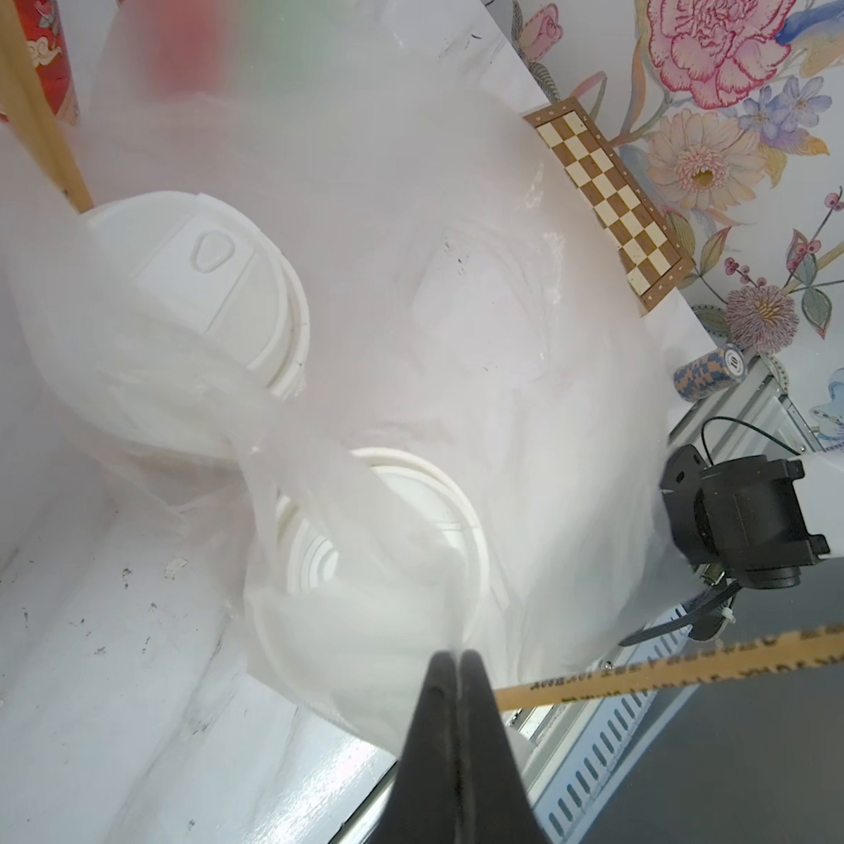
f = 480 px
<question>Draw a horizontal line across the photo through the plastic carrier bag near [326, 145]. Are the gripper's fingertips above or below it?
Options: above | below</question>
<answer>below</answer>
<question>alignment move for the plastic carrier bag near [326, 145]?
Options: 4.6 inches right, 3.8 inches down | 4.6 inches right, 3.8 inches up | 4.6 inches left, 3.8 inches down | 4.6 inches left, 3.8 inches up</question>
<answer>4.6 inches left, 3.8 inches up</answer>
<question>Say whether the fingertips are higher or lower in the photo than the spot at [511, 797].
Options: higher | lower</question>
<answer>higher</answer>
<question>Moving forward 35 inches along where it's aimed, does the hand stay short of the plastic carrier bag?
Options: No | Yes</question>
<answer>No</answer>
